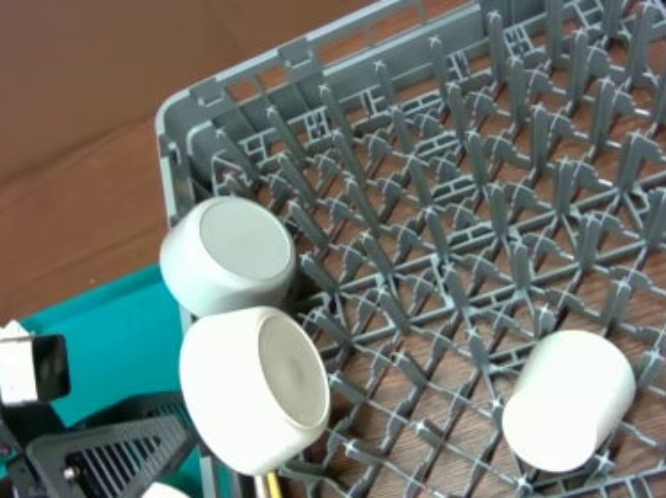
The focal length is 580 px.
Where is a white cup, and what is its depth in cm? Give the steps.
Position in the image: (574, 393)
Opposite edges: (520, 376), (613, 426)
Size in the image = √((613 − 520)² + (426 − 376)²) = 106 px
Actual size ≈ 6.3 cm
Depth = focal length × actual size / size in the image = 580 × 6.3 / 106 = 34.5 cm
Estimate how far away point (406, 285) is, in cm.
52.2
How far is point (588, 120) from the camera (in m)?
0.520
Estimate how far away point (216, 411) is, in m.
0.370
